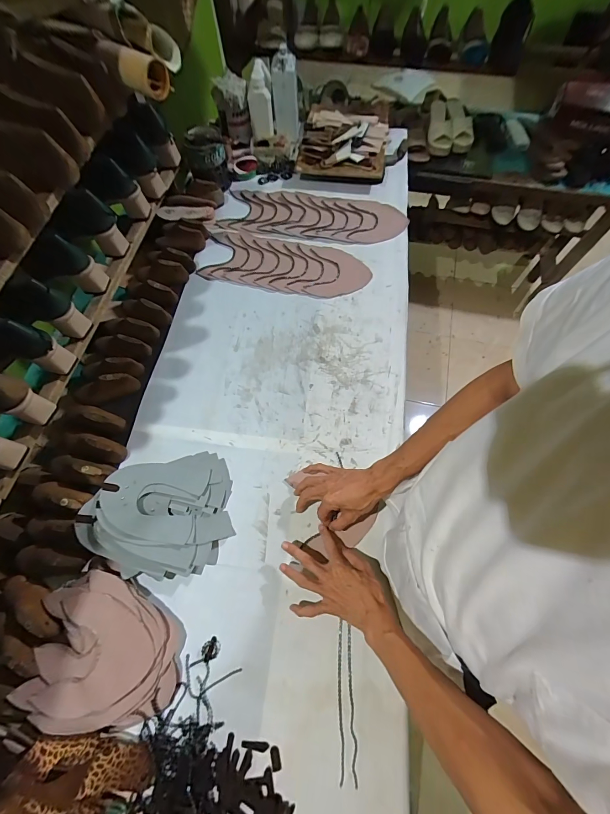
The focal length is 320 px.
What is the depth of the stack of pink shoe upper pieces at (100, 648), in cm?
52.6
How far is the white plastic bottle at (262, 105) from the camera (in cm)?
99.8
